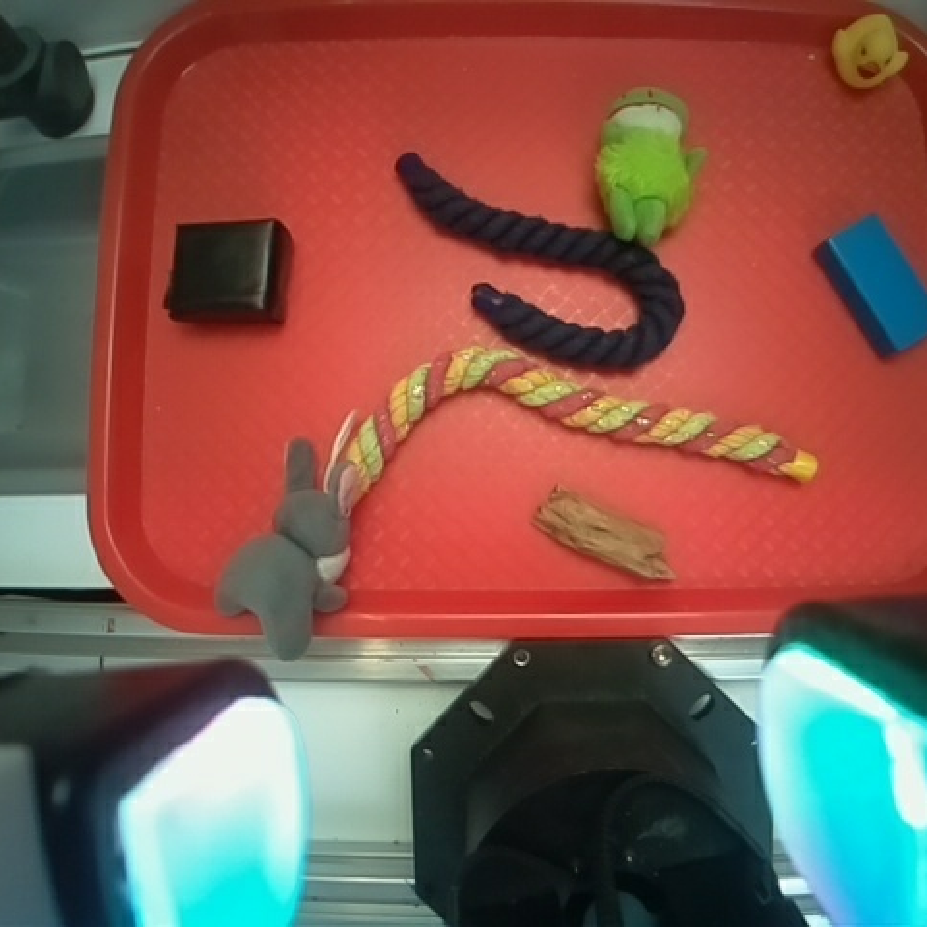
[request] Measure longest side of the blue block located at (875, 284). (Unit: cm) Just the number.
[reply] 6.0
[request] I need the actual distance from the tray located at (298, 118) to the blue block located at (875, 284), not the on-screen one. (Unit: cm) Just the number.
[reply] 27.6
